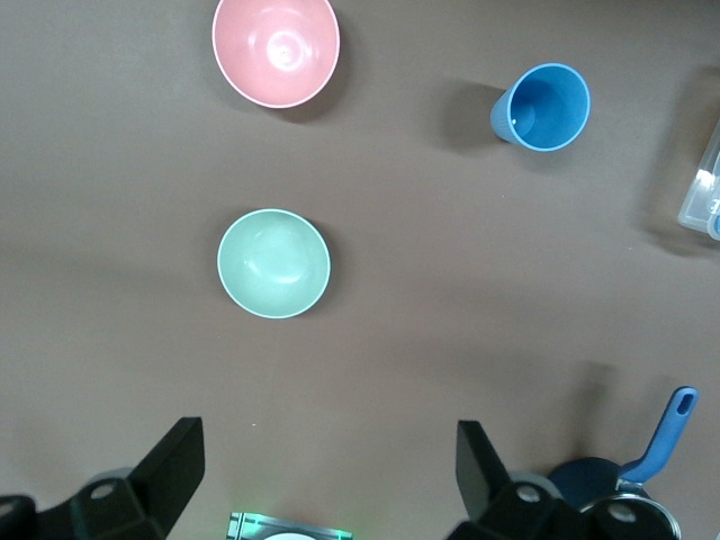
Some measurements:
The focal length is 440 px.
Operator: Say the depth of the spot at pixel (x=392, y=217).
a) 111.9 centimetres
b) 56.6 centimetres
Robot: b
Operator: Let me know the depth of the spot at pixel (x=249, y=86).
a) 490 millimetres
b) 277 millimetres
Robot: a
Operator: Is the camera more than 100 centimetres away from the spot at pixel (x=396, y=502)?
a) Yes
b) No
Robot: b
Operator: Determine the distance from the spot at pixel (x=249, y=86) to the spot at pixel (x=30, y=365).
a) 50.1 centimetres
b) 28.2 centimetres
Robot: a
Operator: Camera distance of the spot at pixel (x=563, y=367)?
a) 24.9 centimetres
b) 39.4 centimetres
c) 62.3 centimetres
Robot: c
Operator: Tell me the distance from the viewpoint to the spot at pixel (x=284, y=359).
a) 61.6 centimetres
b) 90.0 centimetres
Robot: a
